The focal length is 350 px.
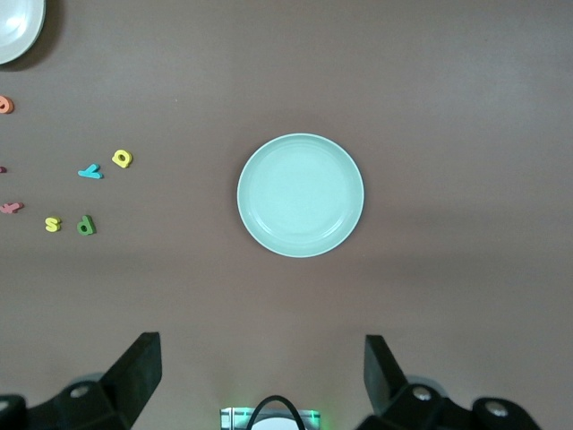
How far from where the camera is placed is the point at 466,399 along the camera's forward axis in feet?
2.174

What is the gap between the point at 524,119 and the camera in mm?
534

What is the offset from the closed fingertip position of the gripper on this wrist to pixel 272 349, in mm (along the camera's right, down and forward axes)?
(-19, 187, 476)

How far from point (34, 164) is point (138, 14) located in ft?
0.952

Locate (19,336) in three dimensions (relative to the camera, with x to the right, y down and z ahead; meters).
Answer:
(-0.499, 0.222, 0.636)

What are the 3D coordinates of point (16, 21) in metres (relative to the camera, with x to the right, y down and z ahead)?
(-0.391, -0.281, 0.496)

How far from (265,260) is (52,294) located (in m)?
0.389

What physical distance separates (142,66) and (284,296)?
43.5cm

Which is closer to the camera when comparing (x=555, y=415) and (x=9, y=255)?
(x=9, y=255)

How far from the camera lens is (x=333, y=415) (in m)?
0.676

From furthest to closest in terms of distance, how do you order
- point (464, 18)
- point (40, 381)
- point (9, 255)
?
1. point (40, 381)
2. point (9, 255)
3. point (464, 18)

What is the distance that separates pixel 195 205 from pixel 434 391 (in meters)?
0.513

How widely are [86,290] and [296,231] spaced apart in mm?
390

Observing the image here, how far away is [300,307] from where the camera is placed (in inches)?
24.31

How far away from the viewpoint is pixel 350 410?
0.673 m

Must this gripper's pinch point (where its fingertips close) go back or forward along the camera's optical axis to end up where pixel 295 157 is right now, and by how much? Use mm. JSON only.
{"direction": "forward", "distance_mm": 382}

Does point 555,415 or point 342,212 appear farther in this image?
point 555,415

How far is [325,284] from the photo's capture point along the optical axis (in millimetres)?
606

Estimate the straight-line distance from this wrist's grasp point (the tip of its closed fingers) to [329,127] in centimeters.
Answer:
43.0

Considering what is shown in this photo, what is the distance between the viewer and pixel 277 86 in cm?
52.4

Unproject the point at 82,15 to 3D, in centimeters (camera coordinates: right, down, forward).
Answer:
(-30.1, -29.3, 50.1)

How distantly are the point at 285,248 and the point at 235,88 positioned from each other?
0.864ft

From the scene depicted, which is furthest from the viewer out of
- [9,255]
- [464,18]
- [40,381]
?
[40,381]

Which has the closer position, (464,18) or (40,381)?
(464,18)

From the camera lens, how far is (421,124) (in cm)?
53.6

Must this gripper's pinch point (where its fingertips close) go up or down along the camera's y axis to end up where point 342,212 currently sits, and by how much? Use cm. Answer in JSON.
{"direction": "up", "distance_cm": 6.6}

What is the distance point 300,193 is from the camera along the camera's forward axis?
56.2 centimetres
